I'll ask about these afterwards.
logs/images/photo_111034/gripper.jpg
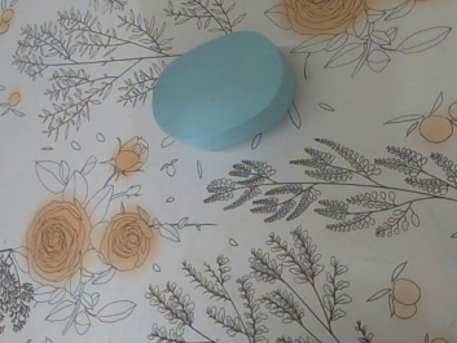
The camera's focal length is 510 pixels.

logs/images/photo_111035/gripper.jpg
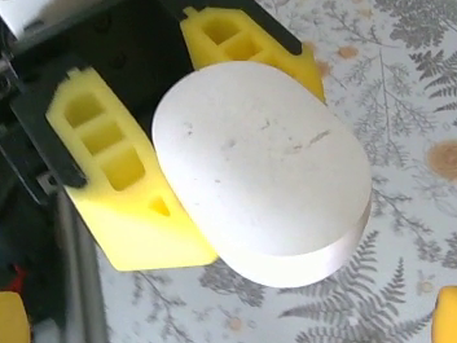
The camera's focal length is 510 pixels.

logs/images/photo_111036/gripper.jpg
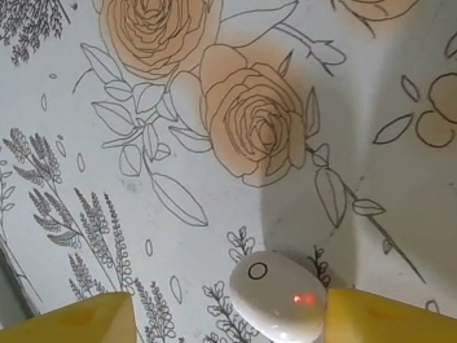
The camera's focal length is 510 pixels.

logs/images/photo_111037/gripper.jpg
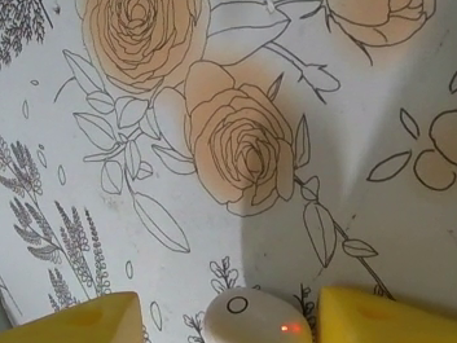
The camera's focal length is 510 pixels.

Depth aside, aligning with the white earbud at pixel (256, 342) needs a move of 0.5 cm to the right and 0.4 cm down.
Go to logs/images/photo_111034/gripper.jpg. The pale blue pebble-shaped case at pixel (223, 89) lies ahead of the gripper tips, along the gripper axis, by 11.8 cm.
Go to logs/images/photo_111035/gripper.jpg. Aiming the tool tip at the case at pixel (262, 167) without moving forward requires 0.7 cm to the right and 1.5 cm up.
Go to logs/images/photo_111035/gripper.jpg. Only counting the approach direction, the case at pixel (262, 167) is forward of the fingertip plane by 2.8 cm.
